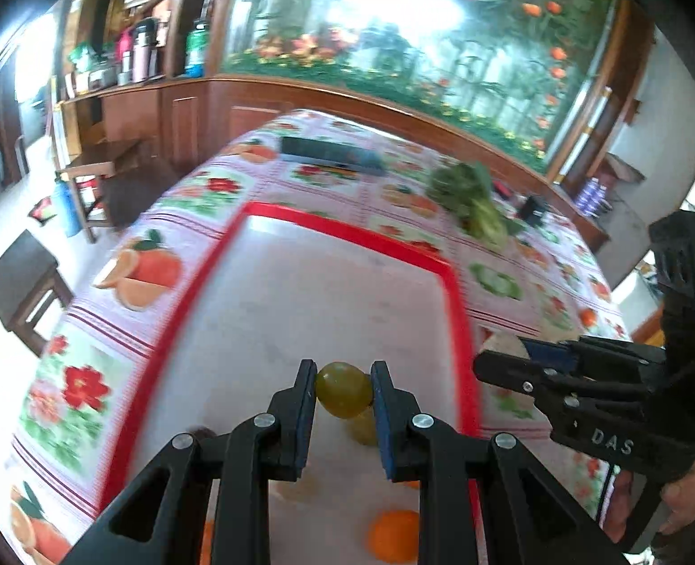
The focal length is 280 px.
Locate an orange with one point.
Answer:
[394, 541]

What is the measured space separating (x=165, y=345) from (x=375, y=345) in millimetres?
145

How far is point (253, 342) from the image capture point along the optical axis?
0.176 m

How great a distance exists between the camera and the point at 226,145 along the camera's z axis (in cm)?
113.3

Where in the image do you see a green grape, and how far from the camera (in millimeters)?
[343,389], 105 millimeters

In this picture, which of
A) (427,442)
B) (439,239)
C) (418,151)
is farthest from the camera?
(418,151)

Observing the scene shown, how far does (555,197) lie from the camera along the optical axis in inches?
44.39

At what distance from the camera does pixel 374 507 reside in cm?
12.3

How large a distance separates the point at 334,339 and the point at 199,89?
133.4 cm

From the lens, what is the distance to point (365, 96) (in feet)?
3.290

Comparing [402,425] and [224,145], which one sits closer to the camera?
[402,425]

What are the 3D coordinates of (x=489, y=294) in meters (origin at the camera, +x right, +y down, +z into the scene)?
(0.161, 0.012, 0.285)

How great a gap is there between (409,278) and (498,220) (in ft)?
0.676

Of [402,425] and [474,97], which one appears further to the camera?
[474,97]

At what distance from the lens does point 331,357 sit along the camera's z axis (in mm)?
185

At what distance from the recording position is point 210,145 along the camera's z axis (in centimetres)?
113.0

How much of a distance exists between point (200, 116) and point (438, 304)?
135.8cm

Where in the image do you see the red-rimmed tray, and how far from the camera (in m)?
(347,231), 0.244 m

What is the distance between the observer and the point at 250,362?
16.6 cm

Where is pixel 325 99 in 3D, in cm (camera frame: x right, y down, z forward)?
(-9.2, -77.9, 98.9)
